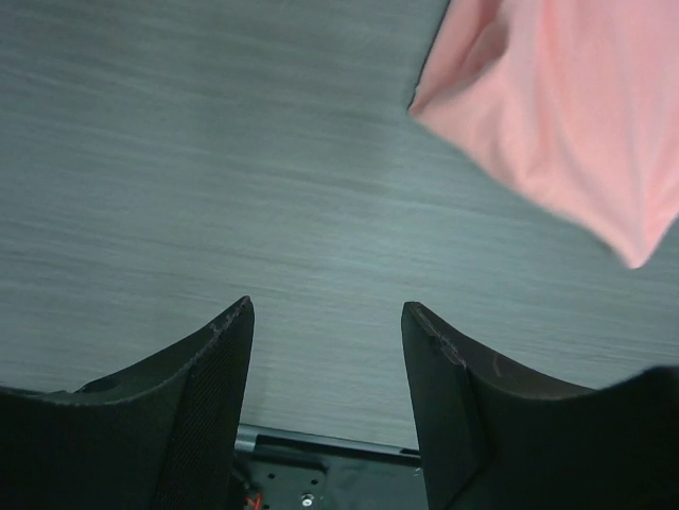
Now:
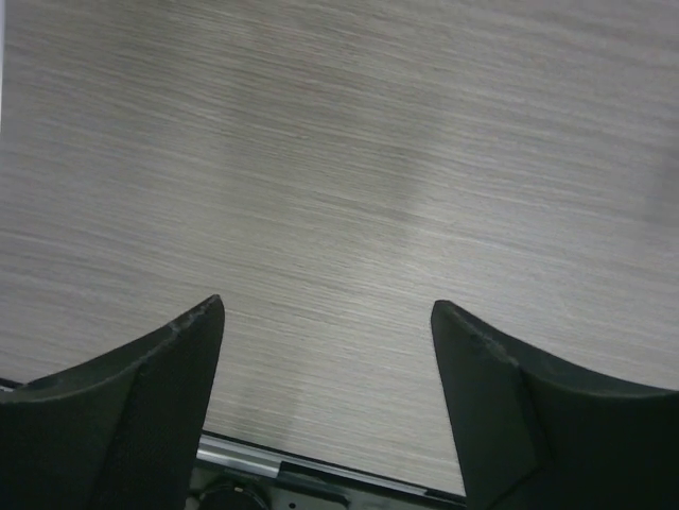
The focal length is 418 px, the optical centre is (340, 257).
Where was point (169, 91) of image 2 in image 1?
[87, 60]
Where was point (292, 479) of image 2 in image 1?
[269, 452]
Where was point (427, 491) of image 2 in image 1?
[402, 450]
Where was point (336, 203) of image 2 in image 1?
[289, 176]
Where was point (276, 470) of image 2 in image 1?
[252, 444]
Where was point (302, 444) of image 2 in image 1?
[276, 418]
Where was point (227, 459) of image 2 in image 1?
hidden
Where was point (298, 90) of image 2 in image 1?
[235, 52]
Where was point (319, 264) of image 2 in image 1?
[276, 241]
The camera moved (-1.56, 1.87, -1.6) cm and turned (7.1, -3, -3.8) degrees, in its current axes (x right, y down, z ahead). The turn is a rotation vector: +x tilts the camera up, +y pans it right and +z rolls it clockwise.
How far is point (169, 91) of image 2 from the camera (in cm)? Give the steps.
In image 1: (87, 60)
Lens distortion: small
Without the rotation = (87, 60) rotated by (-7.1, 3, 3.8) degrees = (138, 110)
Disparity in x = 138 - 169 = -31 px
Pixels from centre = 138 - 340 = -202 px
Depth = (focal length · move right - pixels from centre · move ahead) / disparity = (418 · (-1.56) - (-202) · (-1.6)) / (-31) = (-652.08 - 323.2) / (-31) = -975.28 / (-31) = 31.5 cm
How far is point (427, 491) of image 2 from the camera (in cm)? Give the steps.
In image 1: (402, 450)
Lens distortion: small
Without the rotation = (402, 450) rotated by (-7.1, 3, 3.8) degrees = (414, 524)
Disparity in y = 524 - 491 = 33 px
Pixels from centre = 524 - 257 = 267 px
Depth = (focal length · move down - pixels from centre · move ahead) / disparity = (418 · 1.87 - 267 · (-1.6)) / 33 = (781.66 - (-427.2)) / 33 = 1208.86 / 33 = 36.6 cm
